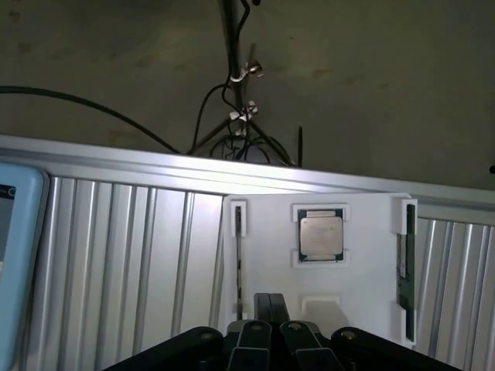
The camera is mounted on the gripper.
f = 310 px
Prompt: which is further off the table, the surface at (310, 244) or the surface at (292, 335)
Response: surface at (292, 335)

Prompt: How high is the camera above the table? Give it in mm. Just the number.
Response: 319

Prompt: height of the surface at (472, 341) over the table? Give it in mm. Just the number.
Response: 0

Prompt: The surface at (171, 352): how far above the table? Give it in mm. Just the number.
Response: 231

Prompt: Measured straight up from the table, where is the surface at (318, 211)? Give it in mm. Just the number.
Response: 18

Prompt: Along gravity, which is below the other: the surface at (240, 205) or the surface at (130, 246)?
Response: surface at (130, 246)

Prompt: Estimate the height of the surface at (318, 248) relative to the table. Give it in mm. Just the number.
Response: 20

